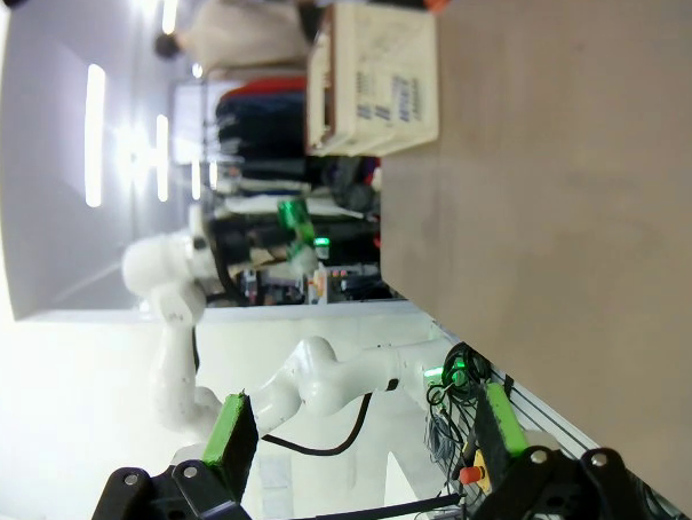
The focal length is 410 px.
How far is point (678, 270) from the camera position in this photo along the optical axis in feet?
0.898

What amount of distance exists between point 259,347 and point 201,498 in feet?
5.292

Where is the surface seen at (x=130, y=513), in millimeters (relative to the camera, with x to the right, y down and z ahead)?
(-54, 63, 81)

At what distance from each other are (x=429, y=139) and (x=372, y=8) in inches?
11.18

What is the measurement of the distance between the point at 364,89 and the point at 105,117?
3.104 metres

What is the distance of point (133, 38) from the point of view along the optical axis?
2.933 meters

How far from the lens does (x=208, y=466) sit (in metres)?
0.097

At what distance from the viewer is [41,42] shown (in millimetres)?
1684

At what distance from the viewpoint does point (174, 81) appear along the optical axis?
10.017ft

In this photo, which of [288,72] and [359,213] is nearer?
[359,213]

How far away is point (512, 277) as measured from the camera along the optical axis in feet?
1.773

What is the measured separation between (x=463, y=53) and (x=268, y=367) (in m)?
1.390

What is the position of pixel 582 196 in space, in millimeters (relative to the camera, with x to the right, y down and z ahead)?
(255, -69, 396)

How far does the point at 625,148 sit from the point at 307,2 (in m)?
2.478

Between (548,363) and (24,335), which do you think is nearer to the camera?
(548,363)

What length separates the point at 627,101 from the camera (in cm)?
31.5

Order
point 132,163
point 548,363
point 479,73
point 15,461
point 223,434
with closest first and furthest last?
point 223,434 < point 548,363 < point 479,73 < point 15,461 < point 132,163

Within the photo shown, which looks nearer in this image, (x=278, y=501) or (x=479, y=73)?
(x=479, y=73)

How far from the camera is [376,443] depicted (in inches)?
65.60

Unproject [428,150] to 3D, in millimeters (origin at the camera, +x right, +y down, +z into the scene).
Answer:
(165, -220, 808)

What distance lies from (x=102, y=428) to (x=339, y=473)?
42.33 inches

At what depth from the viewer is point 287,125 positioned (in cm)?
188.6

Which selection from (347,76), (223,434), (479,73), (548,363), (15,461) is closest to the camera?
(223,434)
